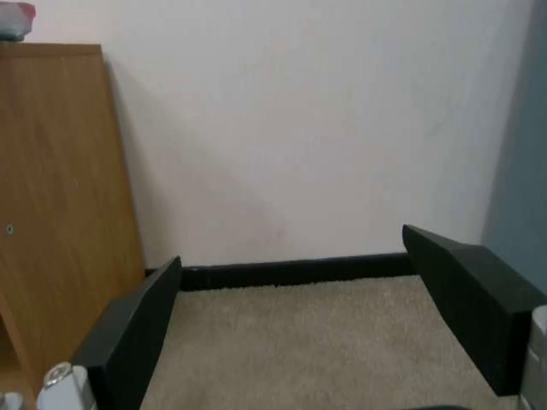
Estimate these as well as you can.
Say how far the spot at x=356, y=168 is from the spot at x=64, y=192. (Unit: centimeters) 55.3 cm.
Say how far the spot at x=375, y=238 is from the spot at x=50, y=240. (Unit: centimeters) 63.7 cm.
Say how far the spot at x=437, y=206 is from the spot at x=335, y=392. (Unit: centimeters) 41.3 cm.
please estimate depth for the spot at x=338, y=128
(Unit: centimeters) 59.8 cm.
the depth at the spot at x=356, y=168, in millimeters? 625 mm.
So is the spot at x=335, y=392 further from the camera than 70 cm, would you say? No.
